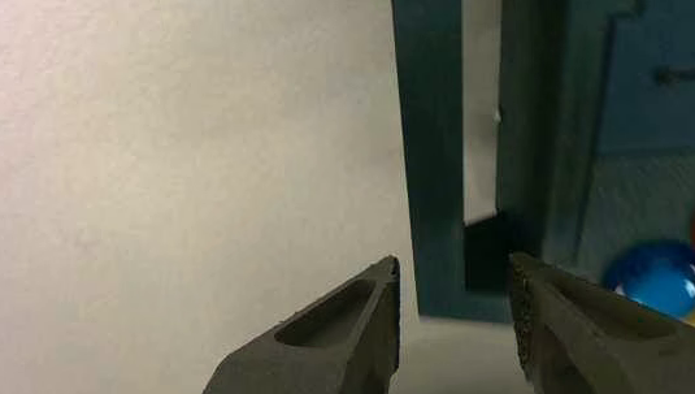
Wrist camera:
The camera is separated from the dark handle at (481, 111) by 0.23 m.
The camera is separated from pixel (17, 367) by 0.35 m.
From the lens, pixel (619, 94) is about 0.13 m away.
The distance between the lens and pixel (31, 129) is 0.24 m.
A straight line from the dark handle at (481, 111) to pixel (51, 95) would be 0.17 m long.
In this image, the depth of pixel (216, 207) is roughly 0.27 m.
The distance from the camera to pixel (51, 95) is 0.23 m.
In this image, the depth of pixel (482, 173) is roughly 0.25 m.
